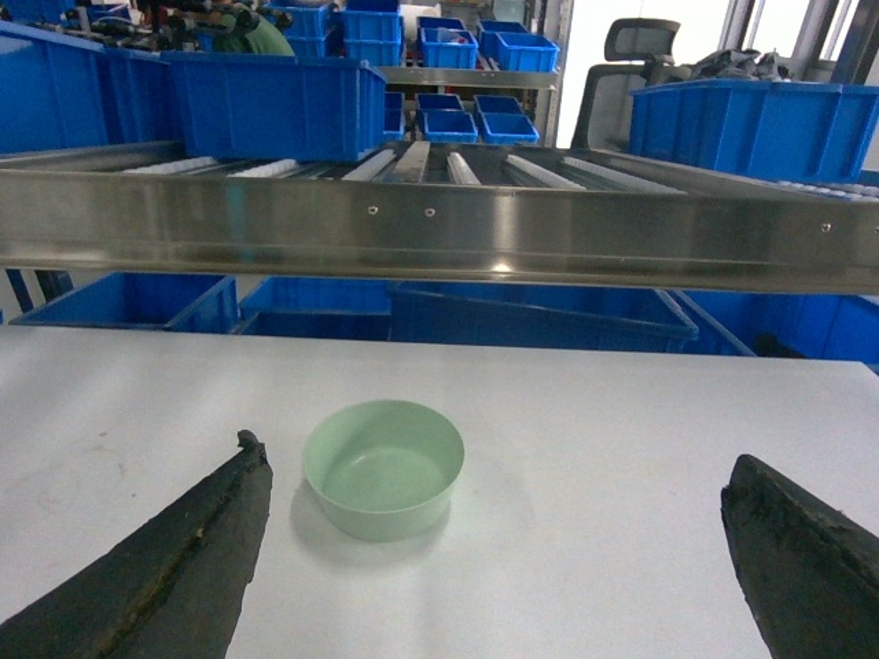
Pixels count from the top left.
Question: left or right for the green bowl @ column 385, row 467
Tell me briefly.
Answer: left

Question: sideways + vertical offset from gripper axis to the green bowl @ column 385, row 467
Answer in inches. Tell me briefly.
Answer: It's 2.6 inches to the left and 9.7 inches down.

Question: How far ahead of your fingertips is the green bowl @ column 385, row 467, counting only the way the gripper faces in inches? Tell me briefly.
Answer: I'd say 10.4 inches.

